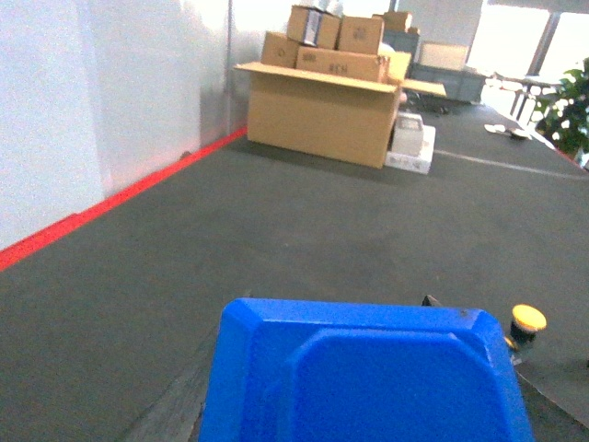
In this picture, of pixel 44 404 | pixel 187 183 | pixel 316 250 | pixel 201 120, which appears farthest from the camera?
pixel 201 120

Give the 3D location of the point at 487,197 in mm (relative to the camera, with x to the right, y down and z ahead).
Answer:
(534, -95, 1073)

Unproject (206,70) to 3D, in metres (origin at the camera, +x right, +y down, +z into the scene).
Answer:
(-0.282, -0.470, 1.087)

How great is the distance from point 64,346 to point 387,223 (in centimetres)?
64.5

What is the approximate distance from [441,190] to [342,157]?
316 mm

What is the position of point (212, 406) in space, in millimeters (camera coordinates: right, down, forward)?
(-16, 31, 64)

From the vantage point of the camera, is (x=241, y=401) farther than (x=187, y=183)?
No

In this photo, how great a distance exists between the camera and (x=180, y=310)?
1.730 ft

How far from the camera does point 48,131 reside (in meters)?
0.64

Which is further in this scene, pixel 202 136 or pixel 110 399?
pixel 202 136

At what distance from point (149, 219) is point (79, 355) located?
1.135ft

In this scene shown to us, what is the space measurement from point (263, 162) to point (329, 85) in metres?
0.30

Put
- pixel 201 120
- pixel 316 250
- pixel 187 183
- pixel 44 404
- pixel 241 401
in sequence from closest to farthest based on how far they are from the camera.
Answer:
pixel 241 401 → pixel 44 404 → pixel 316 250 → pixel 187 183 → pixel 201 120

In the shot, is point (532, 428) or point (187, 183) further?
point (187, 183)

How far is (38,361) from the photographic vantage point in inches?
16.98

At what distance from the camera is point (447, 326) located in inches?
2.63

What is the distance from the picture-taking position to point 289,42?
115.6cm

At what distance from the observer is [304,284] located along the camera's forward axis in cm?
61.1

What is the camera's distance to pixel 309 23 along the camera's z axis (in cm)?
111.4

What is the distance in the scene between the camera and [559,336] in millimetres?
564

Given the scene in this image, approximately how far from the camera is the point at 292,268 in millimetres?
647

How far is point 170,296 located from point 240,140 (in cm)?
81.1

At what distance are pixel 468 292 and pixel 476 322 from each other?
0.64m
